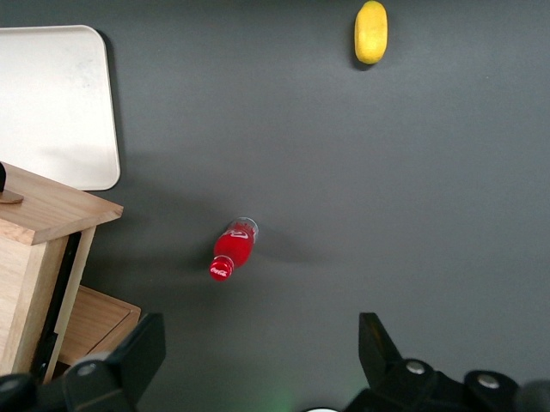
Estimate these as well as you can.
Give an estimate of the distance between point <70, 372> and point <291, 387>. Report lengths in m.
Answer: 0.643
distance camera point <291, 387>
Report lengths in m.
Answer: 0.653
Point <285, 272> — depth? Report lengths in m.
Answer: 0.609
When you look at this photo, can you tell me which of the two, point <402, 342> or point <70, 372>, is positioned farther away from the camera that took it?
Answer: point <402, 342>
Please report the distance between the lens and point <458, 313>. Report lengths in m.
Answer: 0.614
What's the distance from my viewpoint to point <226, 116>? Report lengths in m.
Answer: 0.562
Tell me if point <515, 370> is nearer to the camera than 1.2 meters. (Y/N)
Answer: Y.
